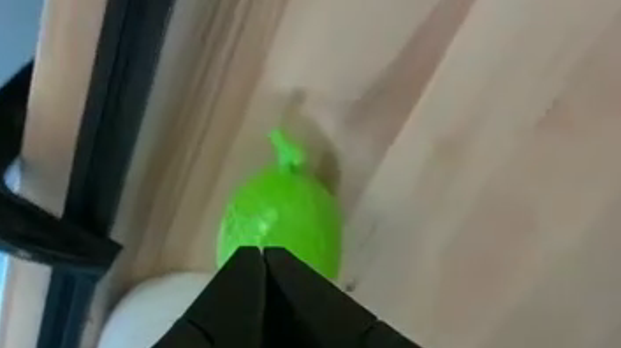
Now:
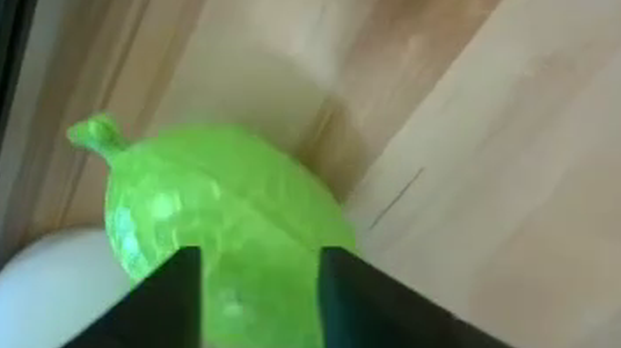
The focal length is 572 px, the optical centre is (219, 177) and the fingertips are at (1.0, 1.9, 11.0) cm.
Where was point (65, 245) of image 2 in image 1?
[155, 288]
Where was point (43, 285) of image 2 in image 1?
[150, 315]
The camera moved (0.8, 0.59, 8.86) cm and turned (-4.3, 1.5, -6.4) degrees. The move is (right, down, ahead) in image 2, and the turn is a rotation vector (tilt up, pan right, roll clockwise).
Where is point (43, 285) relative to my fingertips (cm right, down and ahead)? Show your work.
Match in image 1: (150, 315)
Lens distortion: small
Corrected for the turn = (150, 315) rotated by (4.3, -1.5, 6.4) degrees = (123, 262)
Shift in x = 123 - 43 = 80 px
Pixels from centre = 123 - 219 = -96 px
Depth = (focal length * move right - pixels from centre * move ahead) / shift = (572 * 0.8 - (-96) * 8.86) / 80 = (457.6 - (-850.56)) / 80 = 1308.16 / 80 = 16.4 cm
Right of the camera = (x - centre x) * depth / focal length = (43 - 219) * 16.4 / 572 = -5.0 cm
Down from the camera = (y - centre y) * depth / focal length = (285 - 177) * 16.4 / 572 = 3.1 cm
Offset = (right, down, depth) - fingertips = (-5.0, 3.1, 16.4) - (1.0, 1.9, 11.0) = (-6.0, 1.2, 5.4) cm
Between the fingers? no
